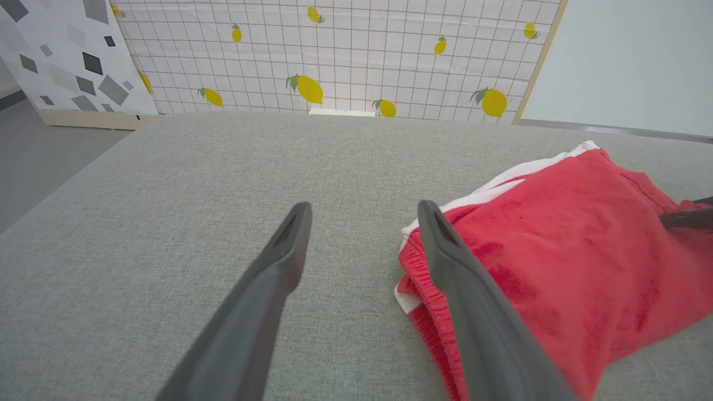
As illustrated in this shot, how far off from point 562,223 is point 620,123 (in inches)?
48.72

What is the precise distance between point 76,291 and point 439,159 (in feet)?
1.084

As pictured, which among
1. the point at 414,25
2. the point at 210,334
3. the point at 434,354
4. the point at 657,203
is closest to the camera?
the point at 210,334

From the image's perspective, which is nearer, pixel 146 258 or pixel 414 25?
pixel 146 258

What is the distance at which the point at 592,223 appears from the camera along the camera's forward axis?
0.651ft

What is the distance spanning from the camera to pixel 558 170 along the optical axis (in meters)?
0.249

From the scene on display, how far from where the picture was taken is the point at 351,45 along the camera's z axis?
77.0 cm

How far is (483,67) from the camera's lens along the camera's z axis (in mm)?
774

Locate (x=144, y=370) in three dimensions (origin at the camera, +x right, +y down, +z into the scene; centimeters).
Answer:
(-11.7, 10.2, 14.7)

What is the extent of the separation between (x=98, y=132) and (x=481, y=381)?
143.2 centimetres

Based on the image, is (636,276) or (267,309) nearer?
(267,309)

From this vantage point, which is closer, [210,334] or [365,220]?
[210,334]

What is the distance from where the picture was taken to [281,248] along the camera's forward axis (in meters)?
0.084

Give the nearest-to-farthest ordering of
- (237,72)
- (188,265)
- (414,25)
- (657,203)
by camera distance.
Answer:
(188,265) < (657,203) < (414,25) < (237,72)

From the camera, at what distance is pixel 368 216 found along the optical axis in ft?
0.759

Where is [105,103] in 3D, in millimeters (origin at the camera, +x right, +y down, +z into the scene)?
(-893, -308, 952)

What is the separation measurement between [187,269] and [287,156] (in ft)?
0.492

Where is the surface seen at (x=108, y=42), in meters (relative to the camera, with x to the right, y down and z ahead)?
(-0.754, -0.452, 0.805)

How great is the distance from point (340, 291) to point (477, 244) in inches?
3.70

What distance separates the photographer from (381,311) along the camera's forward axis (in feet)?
0.566

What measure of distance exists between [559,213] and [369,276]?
0.152m

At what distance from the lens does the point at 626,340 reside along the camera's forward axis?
147 mm

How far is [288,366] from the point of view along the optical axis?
0.150 metres
